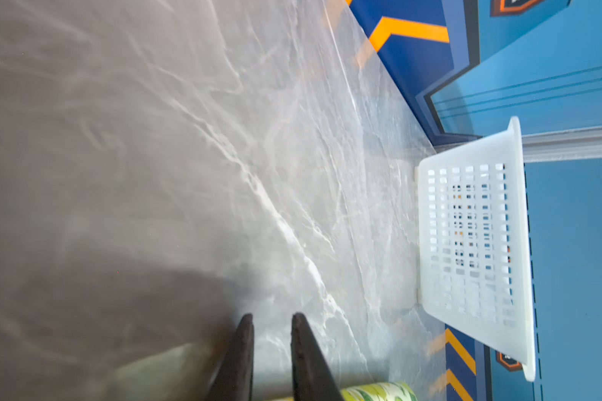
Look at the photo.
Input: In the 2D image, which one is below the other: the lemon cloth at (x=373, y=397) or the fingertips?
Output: the lemon cloth at (x=373, y=397)
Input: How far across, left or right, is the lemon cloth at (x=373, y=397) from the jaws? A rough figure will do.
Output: right: 6 cm
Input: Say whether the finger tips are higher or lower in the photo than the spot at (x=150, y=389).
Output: higher
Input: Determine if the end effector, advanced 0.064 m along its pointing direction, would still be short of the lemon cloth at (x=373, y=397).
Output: no
